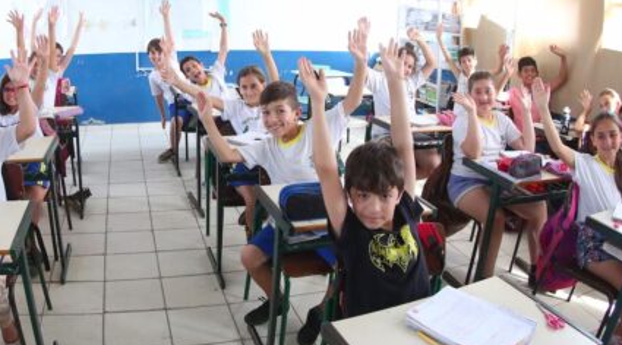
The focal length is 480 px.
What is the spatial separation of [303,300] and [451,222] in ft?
3.65

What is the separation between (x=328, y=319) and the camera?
7.13 ft

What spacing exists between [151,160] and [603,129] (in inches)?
157

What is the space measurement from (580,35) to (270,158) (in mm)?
3611

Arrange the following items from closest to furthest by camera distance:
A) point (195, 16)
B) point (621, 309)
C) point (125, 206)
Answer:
point (621, 309) < point (125, 206) < point (195, 16)

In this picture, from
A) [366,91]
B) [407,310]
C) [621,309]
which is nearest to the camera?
[407,310]

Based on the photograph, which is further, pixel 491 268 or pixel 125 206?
pixel 125 206

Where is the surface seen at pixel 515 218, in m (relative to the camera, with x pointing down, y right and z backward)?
(0.28, 1.28, -3.45)

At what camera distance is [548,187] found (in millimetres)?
3158

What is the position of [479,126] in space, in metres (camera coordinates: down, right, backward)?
(-0.30, 0.99, -3.17)

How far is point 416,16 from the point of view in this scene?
6486 millimetres

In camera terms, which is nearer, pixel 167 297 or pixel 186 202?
pixel 167 297

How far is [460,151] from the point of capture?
132 inches

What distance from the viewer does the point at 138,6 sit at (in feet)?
19.8

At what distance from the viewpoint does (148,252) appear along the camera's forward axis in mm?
3334

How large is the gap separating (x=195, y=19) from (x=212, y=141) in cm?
439

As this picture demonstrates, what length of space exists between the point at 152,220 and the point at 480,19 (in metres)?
4.56

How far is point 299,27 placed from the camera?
6.87 meters

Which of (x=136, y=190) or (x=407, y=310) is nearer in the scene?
(x=407, y=310)

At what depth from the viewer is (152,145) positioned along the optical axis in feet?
18.5

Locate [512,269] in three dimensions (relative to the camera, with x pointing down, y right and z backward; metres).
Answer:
(0.65, 1.33, -3.65)

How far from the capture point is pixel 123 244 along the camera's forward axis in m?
3.39

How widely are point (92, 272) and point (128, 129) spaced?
362 centimetres
